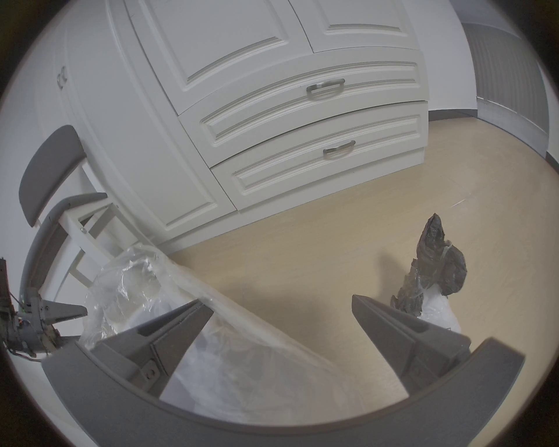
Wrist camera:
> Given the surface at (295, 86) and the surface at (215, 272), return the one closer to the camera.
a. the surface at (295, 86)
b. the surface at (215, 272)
a
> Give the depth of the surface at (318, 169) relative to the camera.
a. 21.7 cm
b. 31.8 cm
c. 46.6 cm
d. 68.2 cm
c
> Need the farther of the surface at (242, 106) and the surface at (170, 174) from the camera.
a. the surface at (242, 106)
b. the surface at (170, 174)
b
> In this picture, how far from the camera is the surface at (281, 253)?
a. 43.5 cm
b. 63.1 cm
a
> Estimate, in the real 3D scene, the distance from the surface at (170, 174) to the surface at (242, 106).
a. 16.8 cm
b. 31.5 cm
b
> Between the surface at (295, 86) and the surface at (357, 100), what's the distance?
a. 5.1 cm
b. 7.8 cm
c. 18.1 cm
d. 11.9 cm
c
